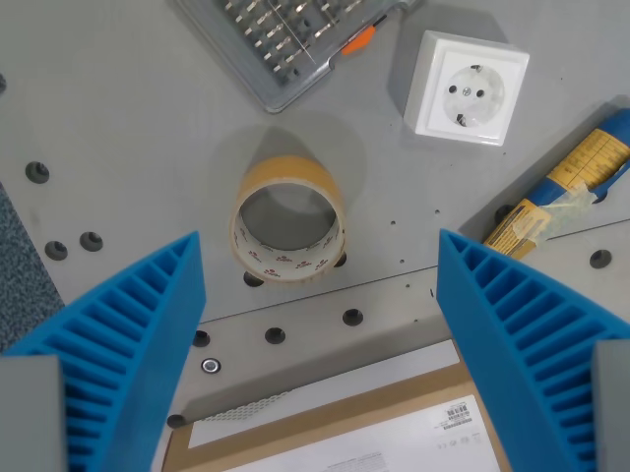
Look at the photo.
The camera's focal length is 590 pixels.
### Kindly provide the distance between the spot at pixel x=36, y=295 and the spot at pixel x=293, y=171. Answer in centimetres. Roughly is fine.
141 centimeters

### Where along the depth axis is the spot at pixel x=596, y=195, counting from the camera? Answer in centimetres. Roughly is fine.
44 centimeters

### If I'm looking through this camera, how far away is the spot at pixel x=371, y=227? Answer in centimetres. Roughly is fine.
48 centimeters

